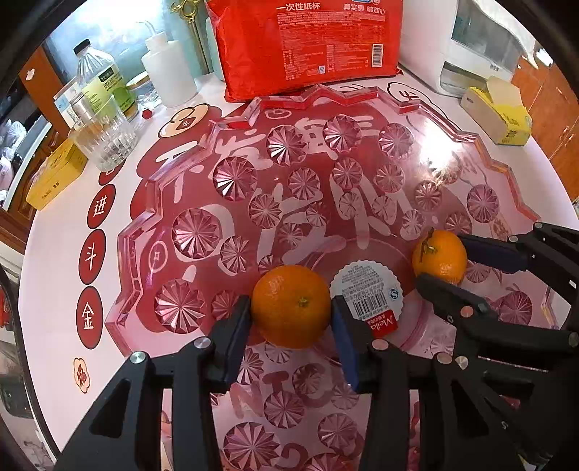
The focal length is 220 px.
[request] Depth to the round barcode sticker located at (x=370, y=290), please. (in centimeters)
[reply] 14.1 centimeters
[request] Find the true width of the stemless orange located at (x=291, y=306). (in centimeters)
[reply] 4.1 centimeters
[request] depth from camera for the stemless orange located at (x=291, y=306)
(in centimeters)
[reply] 10.4 centimeters
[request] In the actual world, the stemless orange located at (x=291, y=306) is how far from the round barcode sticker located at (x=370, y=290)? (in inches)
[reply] 2.6 inches
